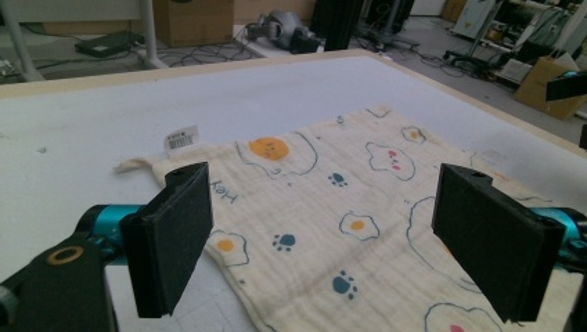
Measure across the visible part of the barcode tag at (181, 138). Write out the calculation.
True span ~ 2.9 cm
Endpoints: (165, 146), (197, 132)
Span in pixels = sqrt((197 - 165)**2 + (146 - 132)**2) = 35 px
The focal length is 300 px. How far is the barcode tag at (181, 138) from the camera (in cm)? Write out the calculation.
Depth = focal length * true span / span in pixels = 300 * 2.9 / 35 = 24.9 cm
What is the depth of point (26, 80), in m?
1.401
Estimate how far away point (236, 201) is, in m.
0.216
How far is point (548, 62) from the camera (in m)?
2.401
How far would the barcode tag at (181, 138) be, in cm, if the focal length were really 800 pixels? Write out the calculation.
Depth = focal length * true span / span in pixels = 800 * 2.9 / 35 = 66.3 cm
